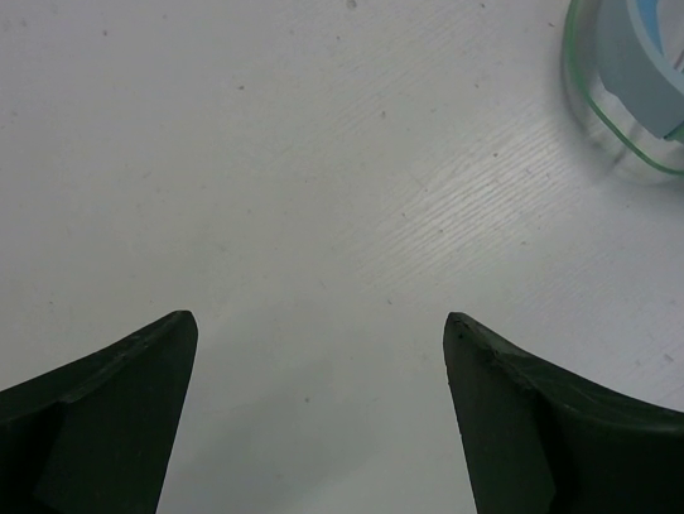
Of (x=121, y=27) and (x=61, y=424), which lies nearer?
(x=61, y=424)

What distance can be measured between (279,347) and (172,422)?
8.16 inches

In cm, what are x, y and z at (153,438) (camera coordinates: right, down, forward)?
(-4.5, 4.4, 11.6)

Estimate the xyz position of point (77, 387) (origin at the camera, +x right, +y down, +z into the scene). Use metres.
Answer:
(-0.048, 0.024, 0.088)

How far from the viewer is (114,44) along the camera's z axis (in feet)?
1.162

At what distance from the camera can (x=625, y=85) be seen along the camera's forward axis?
0.980 feet

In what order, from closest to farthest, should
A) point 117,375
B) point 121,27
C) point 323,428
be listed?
point 117,375
point 323,428
point 121,27

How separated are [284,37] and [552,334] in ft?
0.910

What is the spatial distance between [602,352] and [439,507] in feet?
0.496

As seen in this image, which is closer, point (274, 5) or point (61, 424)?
point (61, 424)

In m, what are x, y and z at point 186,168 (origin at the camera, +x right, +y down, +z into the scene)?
(-0.110, -0.062, 0.347)

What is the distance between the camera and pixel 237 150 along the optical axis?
1.137 feet

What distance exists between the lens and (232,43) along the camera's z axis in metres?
0.352

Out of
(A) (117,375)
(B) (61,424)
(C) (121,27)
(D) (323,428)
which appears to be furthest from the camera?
(C) (121,27)

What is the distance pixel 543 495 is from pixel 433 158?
0.287 m

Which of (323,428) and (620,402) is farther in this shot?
(323,428)

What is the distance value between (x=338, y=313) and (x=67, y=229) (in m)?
0.202

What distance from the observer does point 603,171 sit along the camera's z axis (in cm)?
33.9

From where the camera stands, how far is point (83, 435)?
85mm

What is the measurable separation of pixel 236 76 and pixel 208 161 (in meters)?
0.063

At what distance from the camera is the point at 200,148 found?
13.68 inches

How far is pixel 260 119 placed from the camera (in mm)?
348

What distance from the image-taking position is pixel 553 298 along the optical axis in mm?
334
